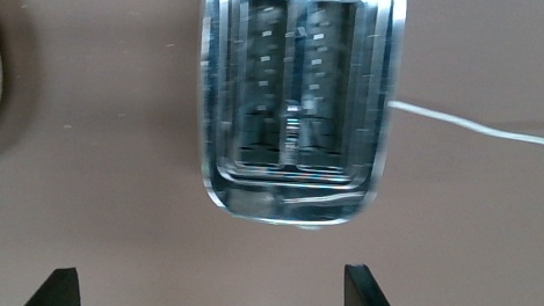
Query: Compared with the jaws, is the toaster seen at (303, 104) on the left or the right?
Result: right
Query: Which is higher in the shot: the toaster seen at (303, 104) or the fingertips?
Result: the toaster seen at (303, 104)
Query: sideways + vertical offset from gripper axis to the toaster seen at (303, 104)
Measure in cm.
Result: right: 6.2, up: 4.1
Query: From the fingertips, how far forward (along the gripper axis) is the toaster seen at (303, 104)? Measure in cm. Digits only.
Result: 20.5
